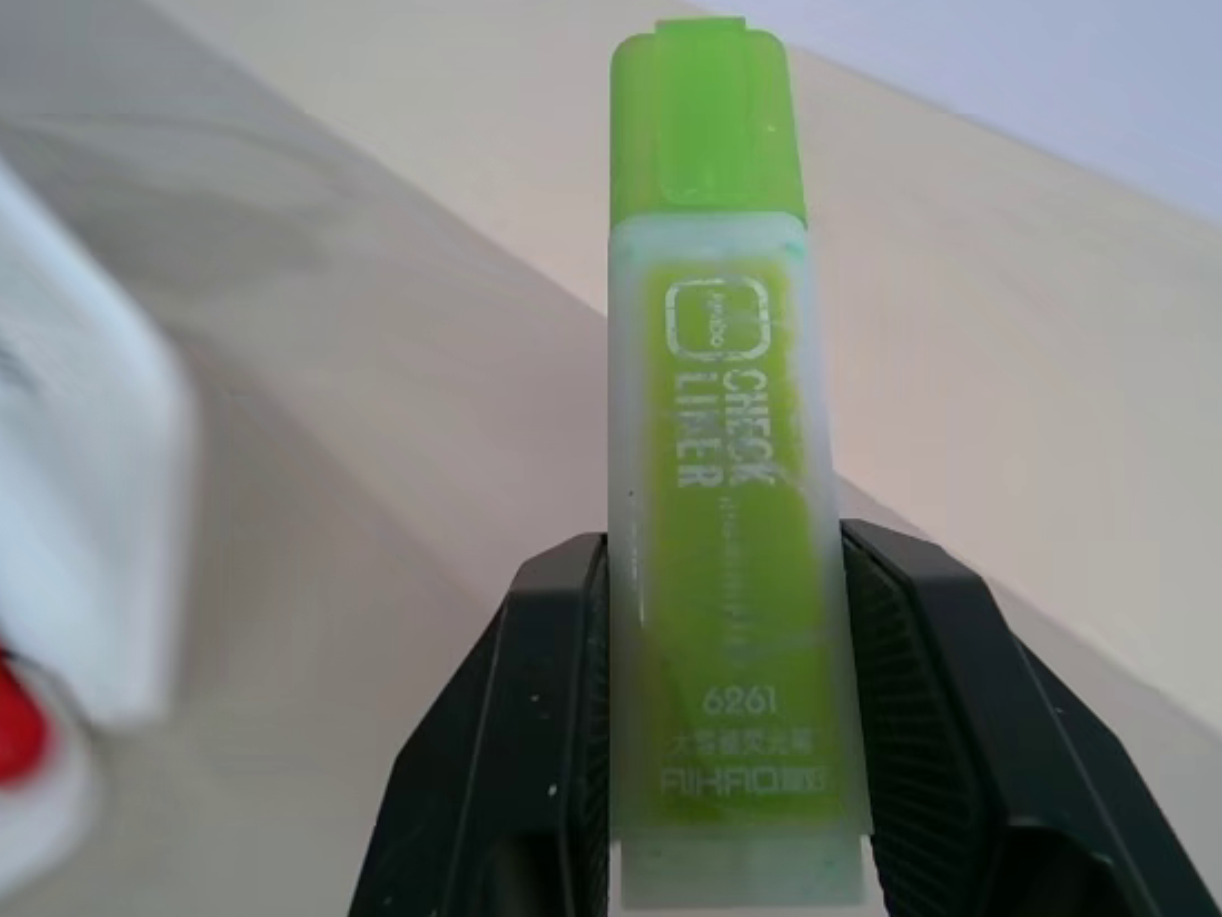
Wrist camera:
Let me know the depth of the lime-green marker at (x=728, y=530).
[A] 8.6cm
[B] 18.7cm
[A]
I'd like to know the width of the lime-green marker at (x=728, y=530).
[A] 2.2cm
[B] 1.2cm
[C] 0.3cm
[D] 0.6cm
[A]
